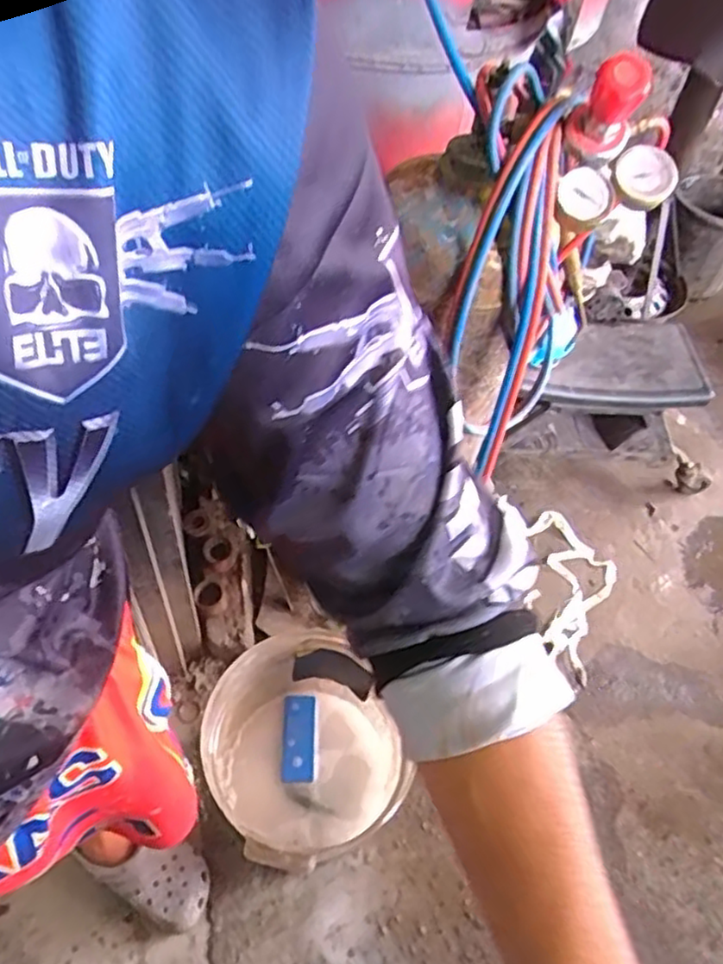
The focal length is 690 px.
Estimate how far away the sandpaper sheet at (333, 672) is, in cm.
119.0
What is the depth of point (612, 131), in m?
0.721
